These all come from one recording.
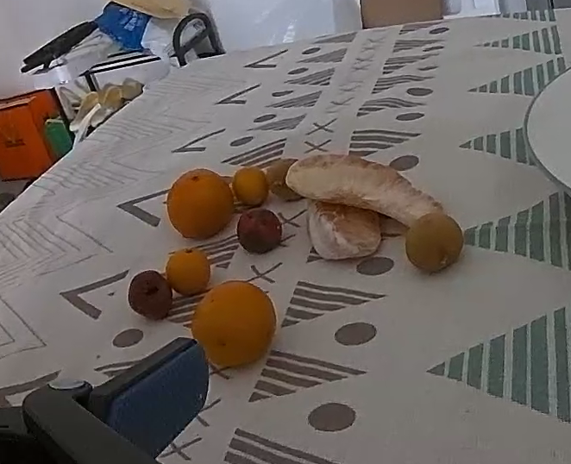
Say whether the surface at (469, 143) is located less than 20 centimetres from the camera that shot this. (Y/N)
N
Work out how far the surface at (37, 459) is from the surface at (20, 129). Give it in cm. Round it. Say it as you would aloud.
two hundred sixty-one centimetres
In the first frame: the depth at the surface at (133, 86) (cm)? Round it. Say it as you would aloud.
two hundred six centimetres
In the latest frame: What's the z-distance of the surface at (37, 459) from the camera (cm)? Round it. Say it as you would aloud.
nine centimetres
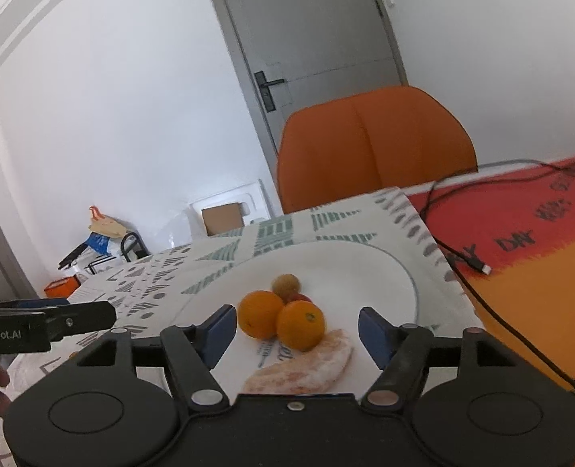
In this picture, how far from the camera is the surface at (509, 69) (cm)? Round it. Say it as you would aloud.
fifty-seven centimetres
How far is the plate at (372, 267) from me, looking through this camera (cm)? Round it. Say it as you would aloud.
twenty-four centimetres
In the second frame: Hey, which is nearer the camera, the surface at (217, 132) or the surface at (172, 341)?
the surface at (172, 341)
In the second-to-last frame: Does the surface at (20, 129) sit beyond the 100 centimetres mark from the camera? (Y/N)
Y
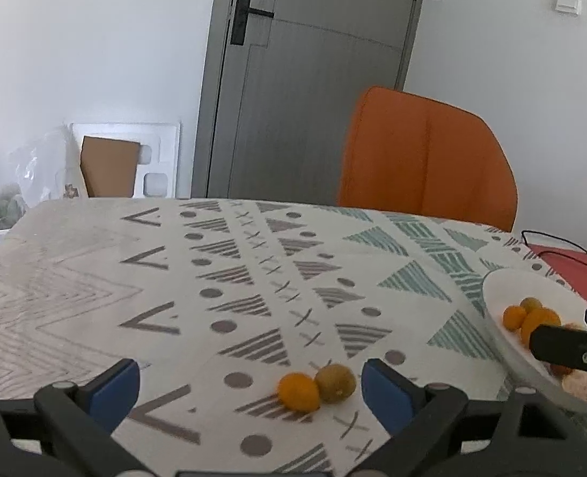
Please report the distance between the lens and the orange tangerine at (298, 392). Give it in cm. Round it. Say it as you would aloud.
twenty-two centimetres
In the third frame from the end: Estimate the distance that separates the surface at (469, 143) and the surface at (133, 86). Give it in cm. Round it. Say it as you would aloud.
one hundred eighty-five centimetres
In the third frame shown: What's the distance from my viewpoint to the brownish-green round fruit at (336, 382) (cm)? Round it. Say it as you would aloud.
twenty-four centimetres
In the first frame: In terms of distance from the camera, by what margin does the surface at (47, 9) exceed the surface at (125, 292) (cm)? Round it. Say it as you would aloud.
one hundred eighty-eight centimetres
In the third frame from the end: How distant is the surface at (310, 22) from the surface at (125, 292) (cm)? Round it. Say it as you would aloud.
one hundred forty-nine centimetres
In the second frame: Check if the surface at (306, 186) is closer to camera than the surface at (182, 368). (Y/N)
N
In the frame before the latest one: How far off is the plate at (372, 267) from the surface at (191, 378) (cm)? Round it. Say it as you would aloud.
twenty-one centimetres
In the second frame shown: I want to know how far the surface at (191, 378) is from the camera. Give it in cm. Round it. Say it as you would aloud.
six centimetres
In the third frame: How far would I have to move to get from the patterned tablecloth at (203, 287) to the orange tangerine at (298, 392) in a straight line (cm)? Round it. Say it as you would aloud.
thirteen centimetres
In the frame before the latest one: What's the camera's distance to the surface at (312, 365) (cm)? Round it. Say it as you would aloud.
eighteen centimetres
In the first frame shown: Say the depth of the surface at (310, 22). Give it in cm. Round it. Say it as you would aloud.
one hundred seventy-two centimetres
